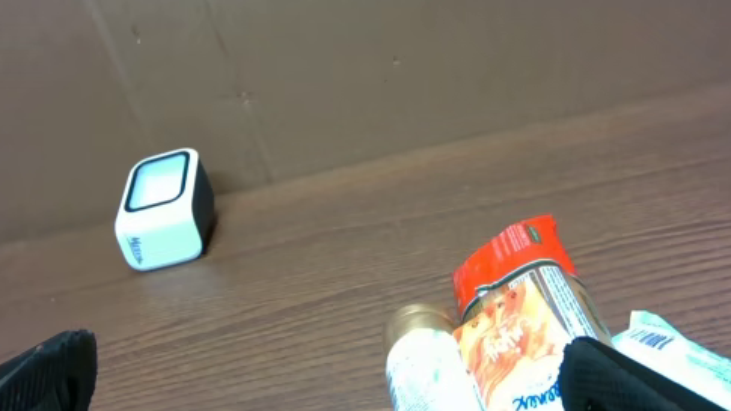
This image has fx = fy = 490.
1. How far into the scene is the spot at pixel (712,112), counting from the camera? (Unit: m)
0.541 m.
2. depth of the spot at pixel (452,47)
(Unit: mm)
581 mm.
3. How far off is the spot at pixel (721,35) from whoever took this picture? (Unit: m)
0.578 m.
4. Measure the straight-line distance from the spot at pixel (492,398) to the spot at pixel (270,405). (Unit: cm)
16.5 cm.
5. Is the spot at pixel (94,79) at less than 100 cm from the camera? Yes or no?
Yes.
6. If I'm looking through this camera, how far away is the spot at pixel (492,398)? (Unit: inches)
9.1 in.
